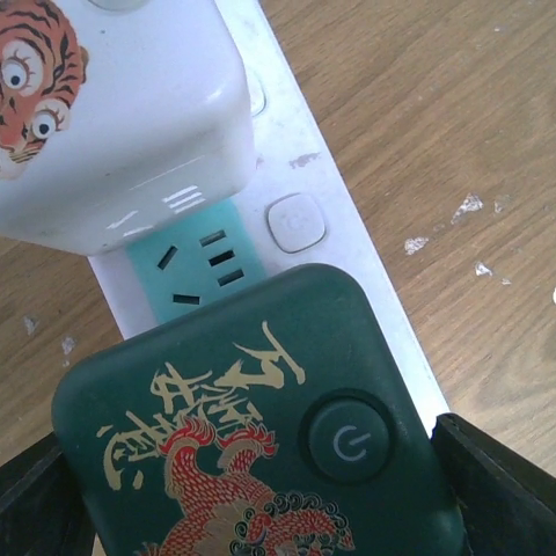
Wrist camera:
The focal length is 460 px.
In the camera's frame, with x right, y down, z forward, what is the (x, y, z) position of the round power button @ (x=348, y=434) in cm?
(1.3, 2.4, 7.1)

Please state where the socket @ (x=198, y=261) is relative to the camera as three numbers (x, y, z) in cm, using axes x right, y down, z forward.
(-1.8, -0.6, 12.8)

